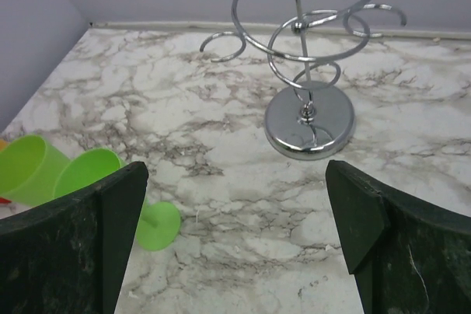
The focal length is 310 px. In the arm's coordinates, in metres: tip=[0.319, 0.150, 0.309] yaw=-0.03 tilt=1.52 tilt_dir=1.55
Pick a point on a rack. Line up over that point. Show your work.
Rack: at (309, 119)
Spot straight below the gripper: (297, 279)
Error right in the picture ~ 0.045 m
Error up in the picture ~ 0.222 m
Picture right, in the arm's axes = (cos(yaw), sin(yaw)) = (cos(-0.03), sin(-0.03)) = (1.000, -0.030)
Picture up, in the arm's axes = (-sin(yaw), cos(yaw)) = (0.030, 1.000)
Move = error right * picture right + error up * picture up = 0.045 * (1.000, -0.030) + 0.222 * (0.030, 1.000) = (0.052, 0.221) m
Goal = tip + move = (0.319, 0.150) + (0.052, 0.221) = (0.371, 0.371) m
Length of the move = sqrt(0.052**2 + 0.221**2) = 0.227 m
Lined up before the move (within 0.02 m)? 0.227 >= 0.02, so no
